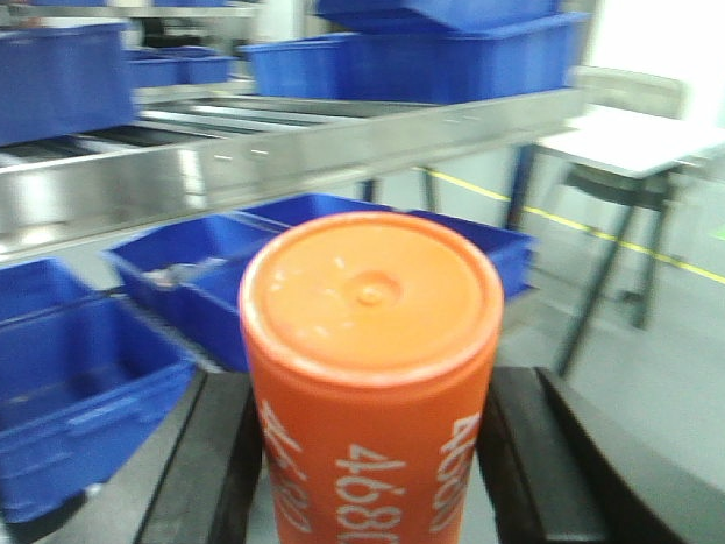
> Assess if point (334, 299) is at a larger distance from the camera than point (647, 384).
No
> Assess if point (701, 422) is at a larger distance from the camera than the orange capacitor at (374, 376).
Yes
> Assess if point (367, 49) is at a larger distance from the camera than point (582, 459).
Yes
